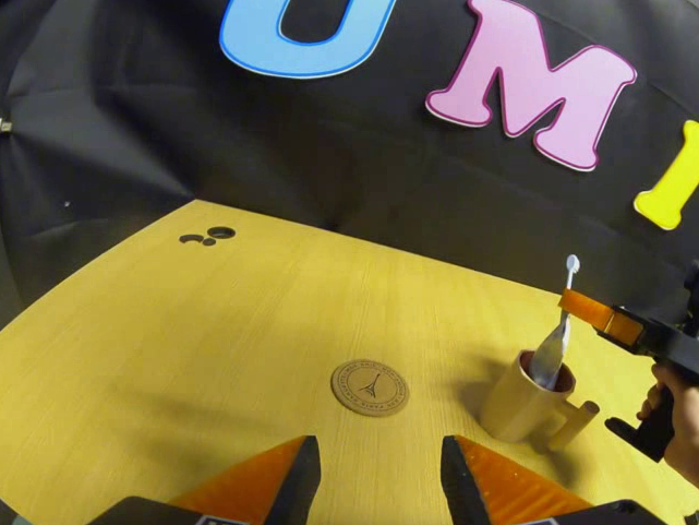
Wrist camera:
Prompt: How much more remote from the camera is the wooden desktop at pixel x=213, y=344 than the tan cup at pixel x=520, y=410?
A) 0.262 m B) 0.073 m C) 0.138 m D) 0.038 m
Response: B

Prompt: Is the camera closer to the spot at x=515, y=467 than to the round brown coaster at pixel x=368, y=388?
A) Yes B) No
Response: A

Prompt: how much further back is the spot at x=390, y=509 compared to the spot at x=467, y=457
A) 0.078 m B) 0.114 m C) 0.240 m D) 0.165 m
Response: B

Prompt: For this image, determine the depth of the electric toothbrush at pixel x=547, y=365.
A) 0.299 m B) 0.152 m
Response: A

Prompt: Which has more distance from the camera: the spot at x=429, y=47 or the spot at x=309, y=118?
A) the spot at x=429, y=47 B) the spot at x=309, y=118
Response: B

